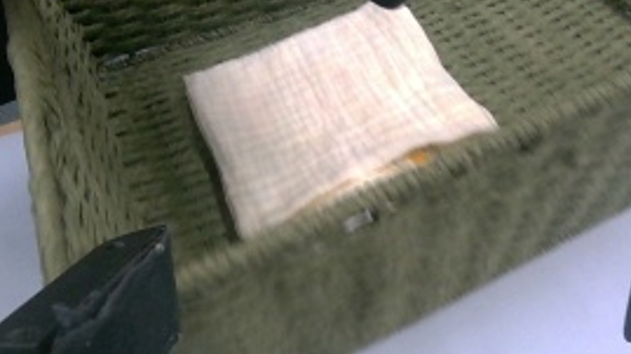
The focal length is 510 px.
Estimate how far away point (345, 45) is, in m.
0.31
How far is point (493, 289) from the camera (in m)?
0.25
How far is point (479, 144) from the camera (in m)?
0.15
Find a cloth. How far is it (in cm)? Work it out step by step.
Position in the image: (331, 113)
Edge pixels: (214, 158), (436, 57)
Apparent span = sqrt((436 - 214)**2 + (158 - 57)**2) = 244 px
Actual span ~ 14.2 cm
Depth = focal length * actual span / apparent span = 510 * 14.2 / 244 = 29.7 cm
